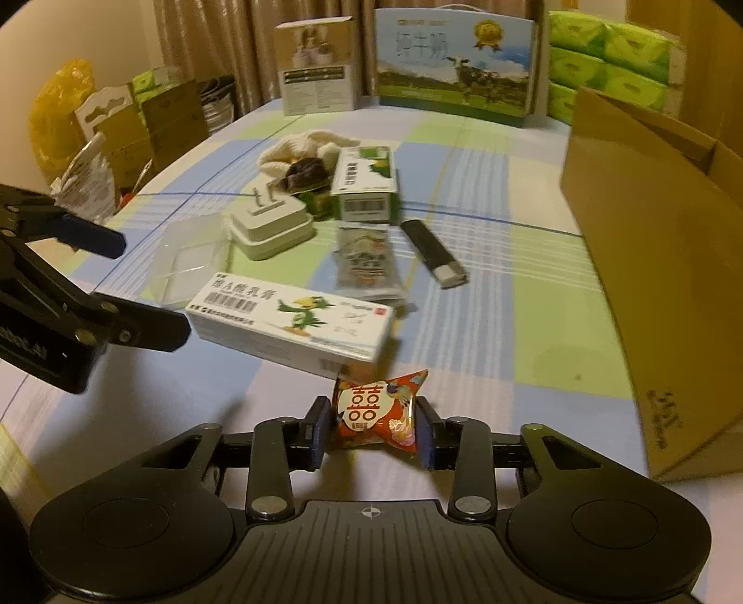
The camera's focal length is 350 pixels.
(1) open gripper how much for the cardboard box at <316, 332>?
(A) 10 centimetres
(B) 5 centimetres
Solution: (B)
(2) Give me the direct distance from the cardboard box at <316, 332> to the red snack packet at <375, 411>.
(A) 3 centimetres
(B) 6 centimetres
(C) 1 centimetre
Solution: (B)
